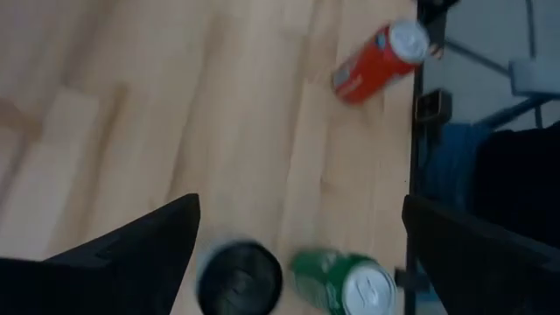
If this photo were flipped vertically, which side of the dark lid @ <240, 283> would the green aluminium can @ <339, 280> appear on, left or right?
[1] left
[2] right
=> 2
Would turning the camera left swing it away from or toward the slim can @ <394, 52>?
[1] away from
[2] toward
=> 1
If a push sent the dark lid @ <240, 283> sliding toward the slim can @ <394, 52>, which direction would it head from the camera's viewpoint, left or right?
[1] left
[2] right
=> 2
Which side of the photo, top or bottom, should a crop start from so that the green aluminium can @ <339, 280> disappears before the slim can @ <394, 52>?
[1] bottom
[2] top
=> 1
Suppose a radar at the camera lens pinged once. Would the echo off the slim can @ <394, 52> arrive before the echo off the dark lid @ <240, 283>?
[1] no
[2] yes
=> 1
